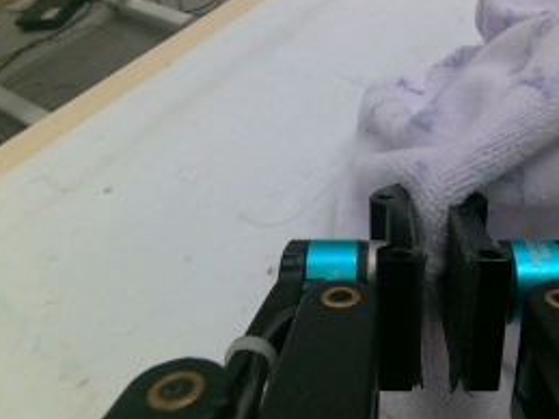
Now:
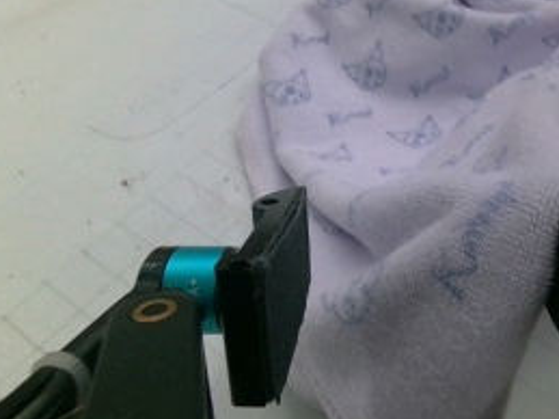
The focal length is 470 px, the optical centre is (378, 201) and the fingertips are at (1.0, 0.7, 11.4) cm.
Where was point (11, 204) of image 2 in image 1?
[182, 289]
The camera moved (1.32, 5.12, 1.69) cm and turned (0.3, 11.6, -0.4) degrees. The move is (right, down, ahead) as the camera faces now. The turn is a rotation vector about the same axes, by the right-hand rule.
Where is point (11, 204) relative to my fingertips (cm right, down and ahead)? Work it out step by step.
In image 1: (182, 289)
Lens distortion: small
With the camera's turn undone = (182, 289) rotated by (-0.3, -11.6, 0.4) degrees = (57, 300)
Disparity in y = 300 − 204 = 96 px
Pixels from centre = 300 − 201 = 99 px
Depth = (focal length × move down − pixels from centre × move ahead) ÷ disparity = (470 × 5.12 − 99 × 1.69) ÷ 96 = (2406.4 − 167.31) ÷ 96 = 2239.09 ÷ 96 = 23.3 cm
Right of the camera ≈ -18.4 cm
Down from the camera ≈ 0.1 cm
From the fingertips = (right, down, depth) − fingertips = (-18.4, 0.1, 23.3) − (1.0, 0.7, 11.4) = (-19.4, -0.6, 11.9) cm
Would closing now pinch that exact spot? no
